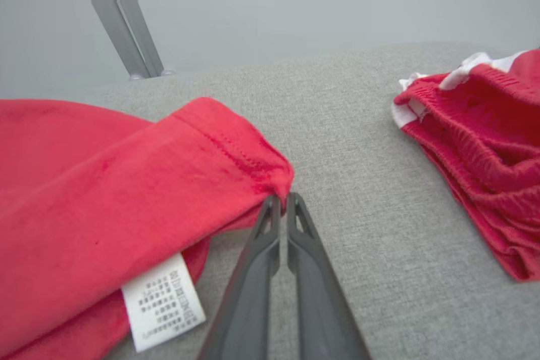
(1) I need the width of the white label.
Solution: ~3 cm.
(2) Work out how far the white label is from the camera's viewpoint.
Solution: ~9 cm.
